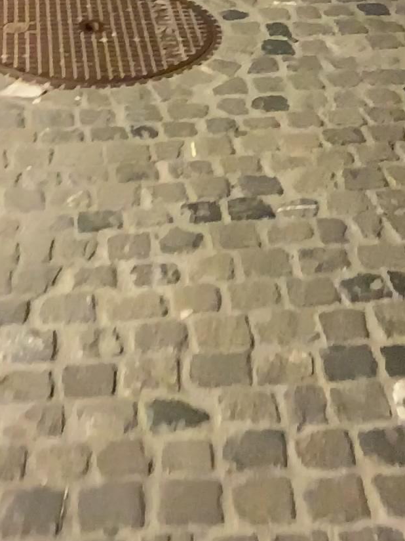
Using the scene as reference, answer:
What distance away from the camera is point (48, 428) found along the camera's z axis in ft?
5.47

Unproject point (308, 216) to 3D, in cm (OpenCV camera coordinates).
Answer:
(22, -11, 213)

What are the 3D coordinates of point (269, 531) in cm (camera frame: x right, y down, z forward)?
(10, 37, 151)

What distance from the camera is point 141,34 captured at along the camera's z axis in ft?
9.33

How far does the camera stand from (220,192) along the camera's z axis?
7.21ft

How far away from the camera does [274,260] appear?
6.59 feet

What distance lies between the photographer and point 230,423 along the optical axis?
5.50ft

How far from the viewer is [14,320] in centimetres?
188

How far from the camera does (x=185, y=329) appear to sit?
1.85m

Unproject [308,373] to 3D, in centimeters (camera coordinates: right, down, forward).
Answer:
(18, 17, 176)

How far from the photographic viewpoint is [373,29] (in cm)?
291

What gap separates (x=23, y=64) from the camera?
268 centimetres
